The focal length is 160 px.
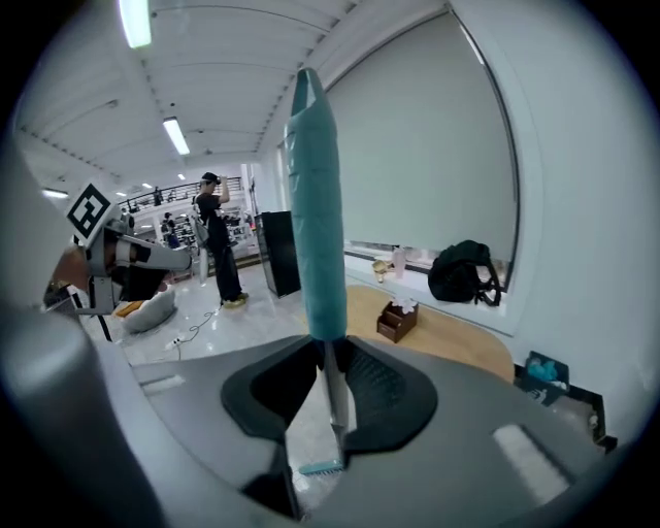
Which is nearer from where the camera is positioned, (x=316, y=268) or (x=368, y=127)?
(x=316, y=268)

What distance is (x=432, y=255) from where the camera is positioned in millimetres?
1243

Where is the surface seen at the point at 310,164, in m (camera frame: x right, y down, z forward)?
(-0.010, -0.043, 0.062)

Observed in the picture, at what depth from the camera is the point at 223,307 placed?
1.74m

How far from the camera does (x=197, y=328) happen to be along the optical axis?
1.33m

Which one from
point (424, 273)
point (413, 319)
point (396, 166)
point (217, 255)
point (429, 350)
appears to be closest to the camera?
point (429, 350)

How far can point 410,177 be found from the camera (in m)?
1.03

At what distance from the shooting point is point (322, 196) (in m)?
0.07

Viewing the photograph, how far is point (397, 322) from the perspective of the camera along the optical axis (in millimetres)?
562

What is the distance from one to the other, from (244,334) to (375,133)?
2181mm

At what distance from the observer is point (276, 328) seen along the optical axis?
52.75 inches

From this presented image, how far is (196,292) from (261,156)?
11.409 ft

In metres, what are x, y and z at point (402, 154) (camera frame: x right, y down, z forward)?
(0.546, -0.839, 1.006)

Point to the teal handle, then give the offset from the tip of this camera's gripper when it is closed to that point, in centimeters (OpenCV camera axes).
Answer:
(315, 228), offset (-0.1, -6.8, -3.7)

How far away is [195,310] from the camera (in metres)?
1.68

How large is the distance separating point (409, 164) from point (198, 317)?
107.96 inches

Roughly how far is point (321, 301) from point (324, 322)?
1.3cm

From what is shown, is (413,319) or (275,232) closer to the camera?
(413,319)
